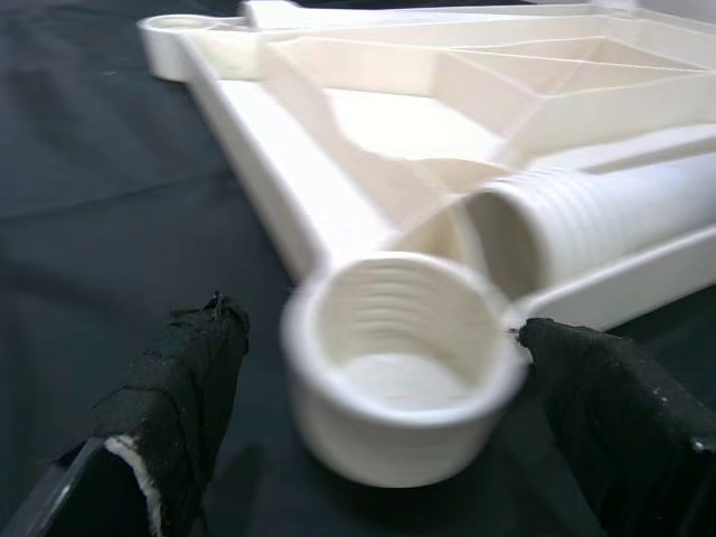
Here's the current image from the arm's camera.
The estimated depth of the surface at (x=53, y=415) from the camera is 0.128 metres.
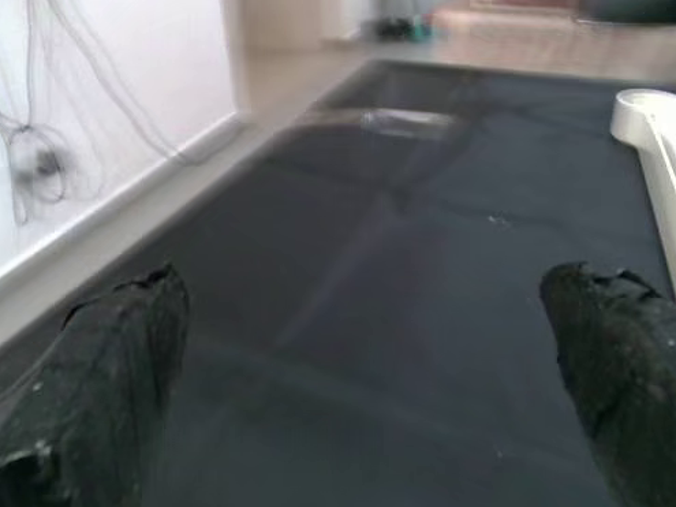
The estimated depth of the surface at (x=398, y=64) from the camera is 0.747 metres.
